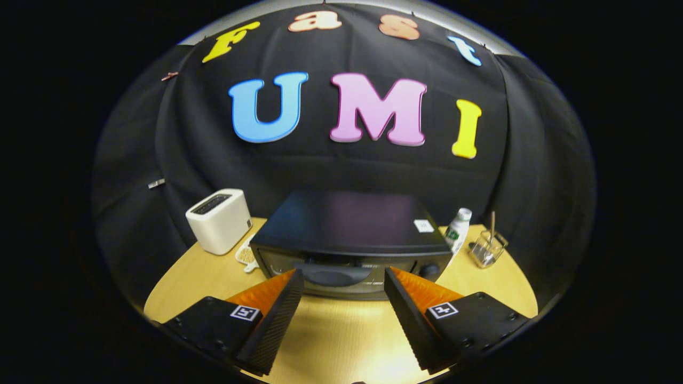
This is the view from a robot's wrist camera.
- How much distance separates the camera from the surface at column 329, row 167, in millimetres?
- Depth: 679 millimetres.
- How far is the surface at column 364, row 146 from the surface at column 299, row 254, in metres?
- My estimate is 0.542 metres.
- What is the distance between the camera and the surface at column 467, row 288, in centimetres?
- Its depth is about 30.8 centimetres.
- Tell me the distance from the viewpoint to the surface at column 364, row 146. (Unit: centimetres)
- Its depth is about 65.0 centimetres.
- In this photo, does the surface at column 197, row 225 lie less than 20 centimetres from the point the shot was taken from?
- no
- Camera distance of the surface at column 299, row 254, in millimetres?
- About 240 millimetres from the camera.
